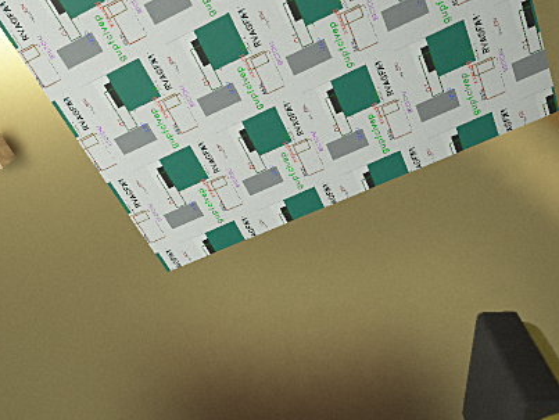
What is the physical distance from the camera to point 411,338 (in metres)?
0.450

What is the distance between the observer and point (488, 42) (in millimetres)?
343

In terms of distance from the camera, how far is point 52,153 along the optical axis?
0.382 m

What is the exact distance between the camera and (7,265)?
0.424 meters

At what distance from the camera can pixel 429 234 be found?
40.6cm

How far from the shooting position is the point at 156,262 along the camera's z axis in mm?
421

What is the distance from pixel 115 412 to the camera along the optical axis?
49.3cm

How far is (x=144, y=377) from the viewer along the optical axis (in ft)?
1.555

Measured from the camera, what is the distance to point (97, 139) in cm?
37.7
